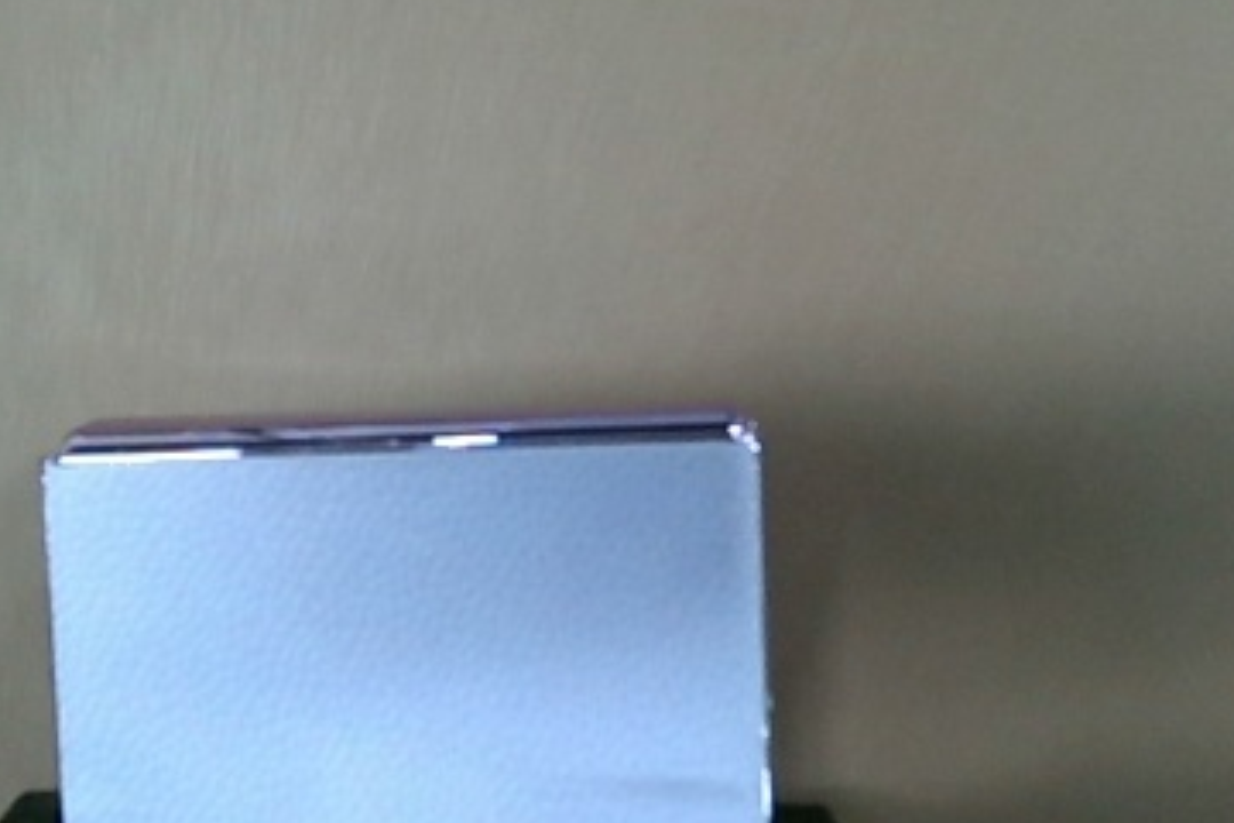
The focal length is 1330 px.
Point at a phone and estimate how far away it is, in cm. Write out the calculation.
Pixel: (416, 687)
Endpoints: (64, 809), (770, 797)
Span in pixels = √((770 − 64)² + (809 − 797)²) = 706 px
Actual span ≈ 7.3 cm
Distance = focal length × actual span / span in pixels = 1330 × 7.3 / 706 = 13.8 cm
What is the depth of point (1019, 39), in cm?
15.3
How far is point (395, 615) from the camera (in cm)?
13.7
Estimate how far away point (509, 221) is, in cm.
15.6
